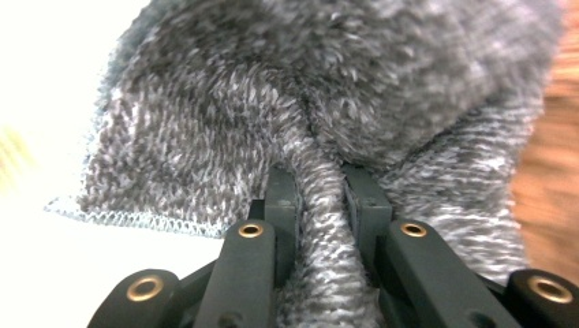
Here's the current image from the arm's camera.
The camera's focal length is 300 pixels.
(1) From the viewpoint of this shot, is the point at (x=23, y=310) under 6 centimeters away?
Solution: no
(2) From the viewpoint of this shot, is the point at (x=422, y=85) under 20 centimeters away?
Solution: yes
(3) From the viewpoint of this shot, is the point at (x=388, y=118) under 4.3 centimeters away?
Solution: no
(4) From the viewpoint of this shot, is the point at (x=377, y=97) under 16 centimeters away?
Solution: yes
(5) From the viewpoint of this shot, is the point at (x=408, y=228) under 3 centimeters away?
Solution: no
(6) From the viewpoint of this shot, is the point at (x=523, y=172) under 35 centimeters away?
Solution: yes
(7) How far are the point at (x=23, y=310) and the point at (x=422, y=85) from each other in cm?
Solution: 21.0 centimeters
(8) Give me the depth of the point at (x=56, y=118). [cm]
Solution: 19.9 centimeters
